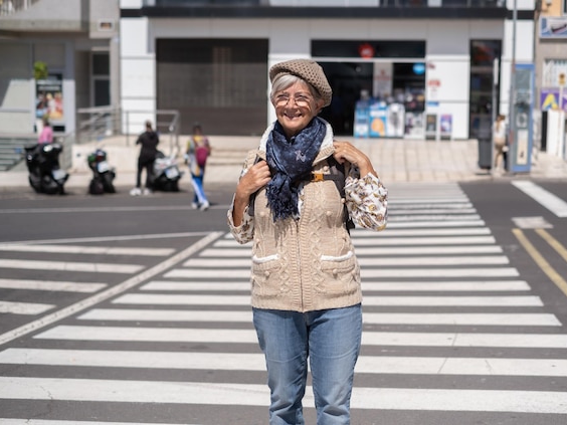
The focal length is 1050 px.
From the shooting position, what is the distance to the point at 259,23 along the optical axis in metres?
36.2

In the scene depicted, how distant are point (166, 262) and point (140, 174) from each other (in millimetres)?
10491

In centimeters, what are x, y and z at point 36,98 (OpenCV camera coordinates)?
(-917, -422, 3876)

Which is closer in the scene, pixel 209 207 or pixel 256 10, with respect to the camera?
pixel 209 207

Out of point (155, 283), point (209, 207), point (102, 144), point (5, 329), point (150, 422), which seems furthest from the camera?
point (102, 144)

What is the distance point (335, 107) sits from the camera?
120 feet

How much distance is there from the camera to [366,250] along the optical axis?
1537 centimetres

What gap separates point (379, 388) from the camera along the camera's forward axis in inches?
307

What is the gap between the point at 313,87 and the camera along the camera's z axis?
4.81m

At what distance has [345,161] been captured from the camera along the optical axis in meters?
4.85

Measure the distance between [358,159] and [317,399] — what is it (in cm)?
114

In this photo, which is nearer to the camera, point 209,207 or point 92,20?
point 209,207

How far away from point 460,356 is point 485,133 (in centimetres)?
1924

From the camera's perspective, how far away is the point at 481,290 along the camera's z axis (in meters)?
12.0

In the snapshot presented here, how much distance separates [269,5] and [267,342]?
3161 centimetres

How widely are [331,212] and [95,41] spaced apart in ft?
113

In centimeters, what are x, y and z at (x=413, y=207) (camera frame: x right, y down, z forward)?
(258, -10, 2077)

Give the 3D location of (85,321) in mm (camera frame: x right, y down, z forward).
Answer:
(-2016, 1108, 10653)

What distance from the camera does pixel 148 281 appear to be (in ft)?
43.0

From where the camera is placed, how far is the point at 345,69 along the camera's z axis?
119ft

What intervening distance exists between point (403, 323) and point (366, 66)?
26491 mm

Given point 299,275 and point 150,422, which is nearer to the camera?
point 299,275

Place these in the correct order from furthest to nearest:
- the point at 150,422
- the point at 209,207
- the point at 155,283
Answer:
1. the point at 209,207
2. the point at 155,283
3. the point at 150,422
